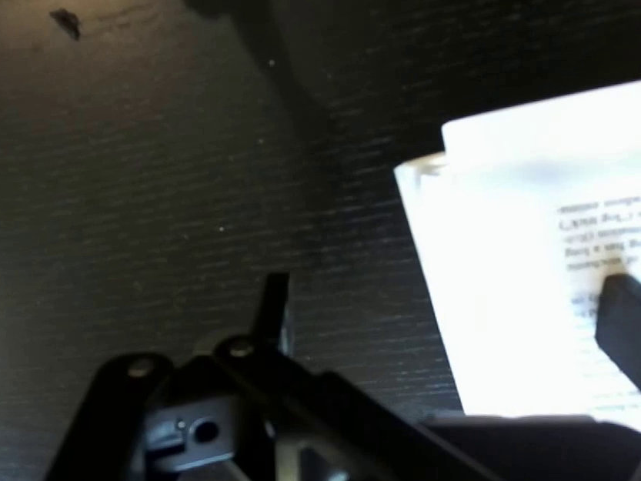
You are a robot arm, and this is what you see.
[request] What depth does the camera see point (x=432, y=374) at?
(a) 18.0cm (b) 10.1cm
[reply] (a)
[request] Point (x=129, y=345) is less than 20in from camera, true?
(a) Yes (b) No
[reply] (a)
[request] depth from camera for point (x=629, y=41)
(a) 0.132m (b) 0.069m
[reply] (a)
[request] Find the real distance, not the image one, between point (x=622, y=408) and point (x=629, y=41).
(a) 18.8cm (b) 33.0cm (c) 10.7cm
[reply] (c)
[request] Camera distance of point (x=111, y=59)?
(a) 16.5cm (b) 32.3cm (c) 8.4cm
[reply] (a)
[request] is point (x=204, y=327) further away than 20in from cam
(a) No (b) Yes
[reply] (a)
